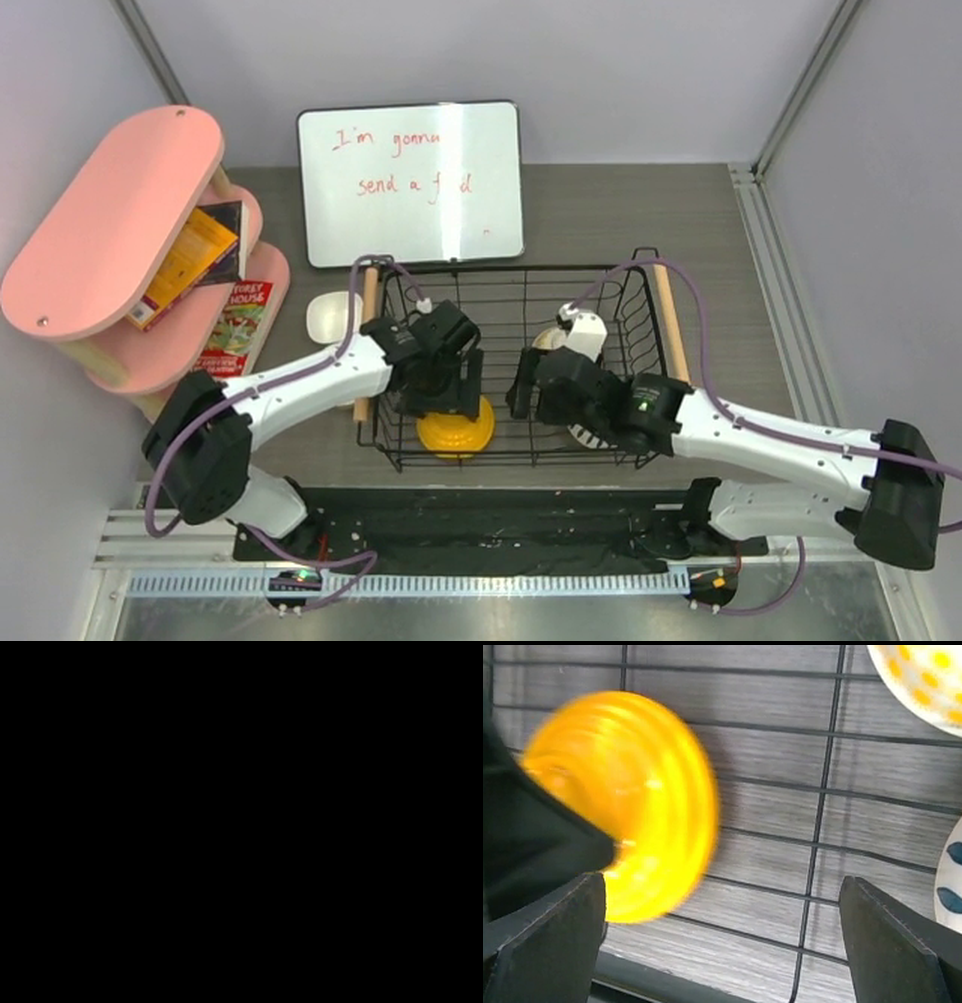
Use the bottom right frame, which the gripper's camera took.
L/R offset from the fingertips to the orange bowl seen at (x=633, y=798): 4.1 cm left
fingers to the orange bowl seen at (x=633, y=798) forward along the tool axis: 7.4 cm
